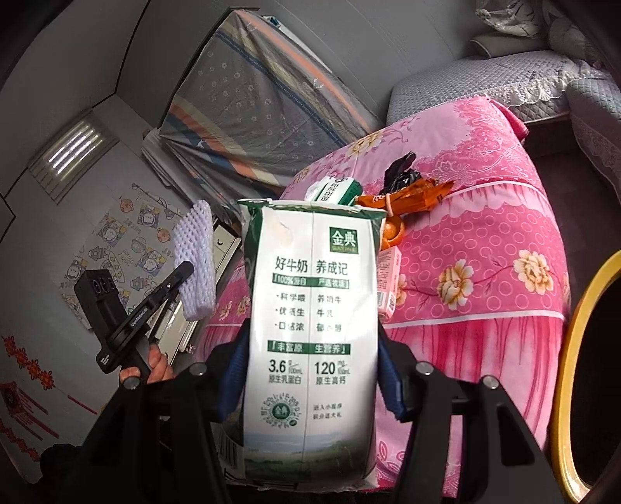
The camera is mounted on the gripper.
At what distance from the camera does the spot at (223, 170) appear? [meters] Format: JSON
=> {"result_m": 1.957}
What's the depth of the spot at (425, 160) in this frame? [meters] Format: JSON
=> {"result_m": 0.363}
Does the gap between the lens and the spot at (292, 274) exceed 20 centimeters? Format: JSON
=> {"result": false}
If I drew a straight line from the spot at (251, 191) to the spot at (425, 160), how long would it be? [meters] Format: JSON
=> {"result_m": 1.936}
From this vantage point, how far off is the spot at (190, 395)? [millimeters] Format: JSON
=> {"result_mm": 60}
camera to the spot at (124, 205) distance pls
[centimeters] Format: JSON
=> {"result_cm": 193.4}
